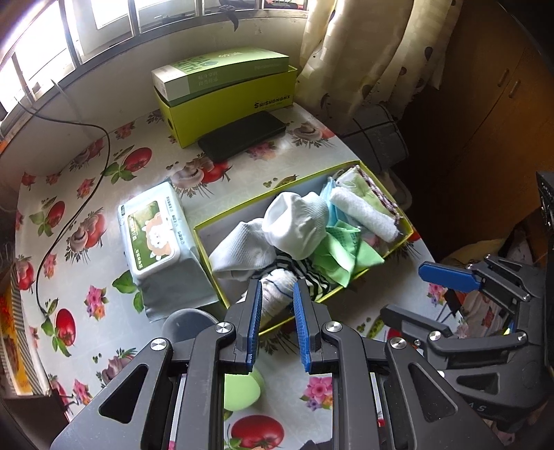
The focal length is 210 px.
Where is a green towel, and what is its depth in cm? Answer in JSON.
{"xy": [343, 253], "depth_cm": 23.6}
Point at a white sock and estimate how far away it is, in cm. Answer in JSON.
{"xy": [343, 199], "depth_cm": 25.5}
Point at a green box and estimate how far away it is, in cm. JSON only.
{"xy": [199, 116], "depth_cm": 32.4}
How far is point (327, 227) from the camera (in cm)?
27.1
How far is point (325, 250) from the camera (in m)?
0.260
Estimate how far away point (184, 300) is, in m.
0.224
